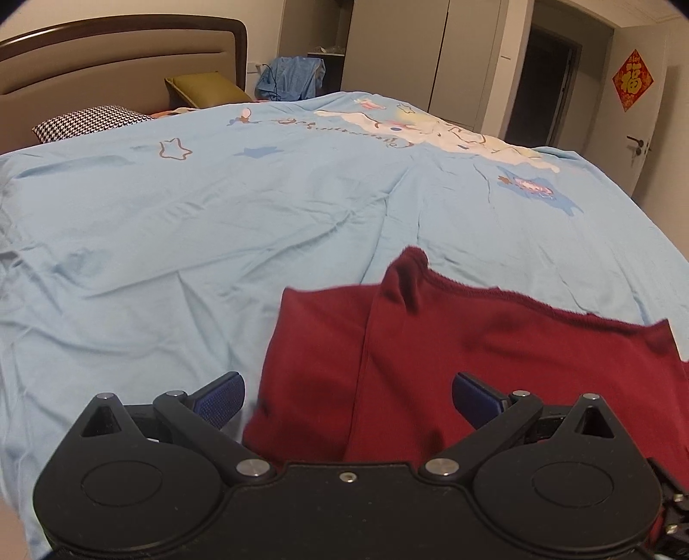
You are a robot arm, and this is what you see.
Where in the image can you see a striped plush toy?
not in view
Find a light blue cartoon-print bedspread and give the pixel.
(215, 207)
